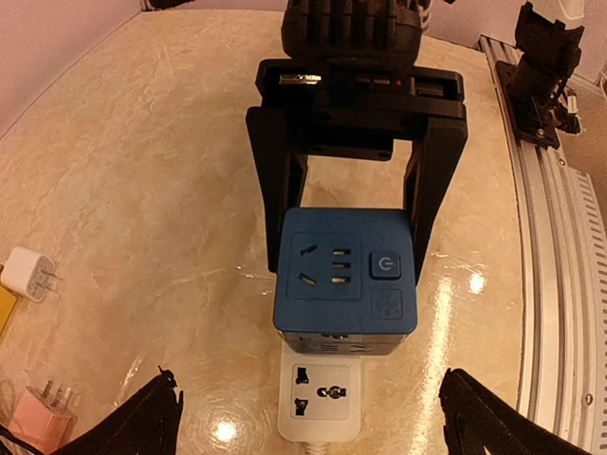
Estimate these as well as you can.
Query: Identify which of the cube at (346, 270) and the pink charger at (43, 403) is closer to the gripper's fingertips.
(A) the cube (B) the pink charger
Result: (A)
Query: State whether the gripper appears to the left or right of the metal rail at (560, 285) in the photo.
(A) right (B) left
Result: (B)
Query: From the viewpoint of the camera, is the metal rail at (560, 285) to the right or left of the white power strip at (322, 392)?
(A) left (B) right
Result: (B)
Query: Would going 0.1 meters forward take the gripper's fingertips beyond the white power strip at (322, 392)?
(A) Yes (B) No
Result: (A)
